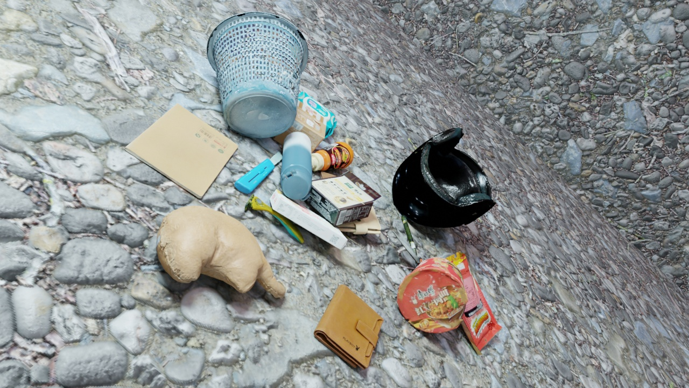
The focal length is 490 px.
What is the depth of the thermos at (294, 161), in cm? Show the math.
Opposite edges: (299, 131), (294, 200)
True size across the line of sight ~ 14.3 cm
Size in pixels = sqrt((299 - 294)**2 + (200 - 131)**2) = 69 px
Distance from the camera = focal length * true size / size in pixels = 490 * 14.3 / 69 = 101.6 cm
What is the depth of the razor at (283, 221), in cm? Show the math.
Opposite edges: (246, 203), (304, 240)
True size across the line of sight ~ 12.8 cm
Size in pixels = sqrt((304 - 246)**2 + (240 - 203)**2) = 69 px
Distance from the camera = focal length * true size / size in pixels = 490 * 12.8 / 69 = 90.9 cm
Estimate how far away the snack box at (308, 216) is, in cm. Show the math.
Opposite edges: (271, 196), (346, 244)
True size across the line of sight ~ 17.2 cm
Size in pixels = sqrt((346 - 271)**2 + (244 - 196)**2) = 89 px
Distance from the camera = focal length * true size / size in pixels = 490 * 17.2 / 89 = 94.7 cm
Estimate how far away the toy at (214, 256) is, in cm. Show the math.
Opposite edges: (160, 263), (281, 283)
True size across the line of sight ~ 18.9 cm
Size in pixels = sqrt((281 - 160)**2 + (283 - 263)**2) = 123 px
Distance from the camera = focal length * true size / size in pixels = 490 * 18.9 / 123 = 75.3 cm
